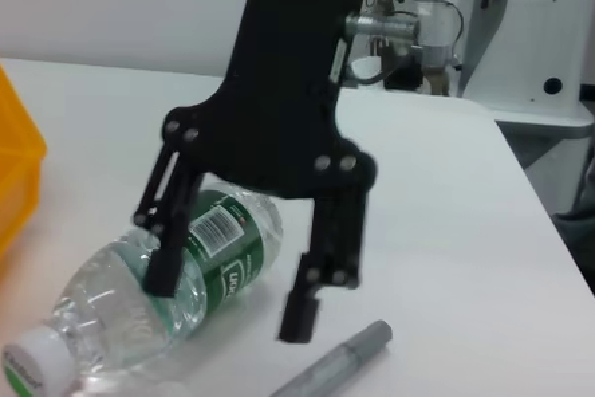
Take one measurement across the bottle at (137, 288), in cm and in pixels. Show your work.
True size ≈ 5.5 cm
Edges: (108, 246), (174, 341)
Size in pixels = sqrt((174 - 108)^2 + (341 - 246)^2) = 116 px
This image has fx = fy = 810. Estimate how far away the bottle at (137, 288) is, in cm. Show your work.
Distance = focal length * true size / size in pixels = 810 * 5.5 / 116 = 38.4 cm
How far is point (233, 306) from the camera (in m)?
0.463
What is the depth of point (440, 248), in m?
0.532
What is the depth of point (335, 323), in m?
0.453
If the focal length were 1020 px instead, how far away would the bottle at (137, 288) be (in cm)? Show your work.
Distance = focal length * true size / size in pixels = 1020 * 5.5 / 116 = 48.4 cm
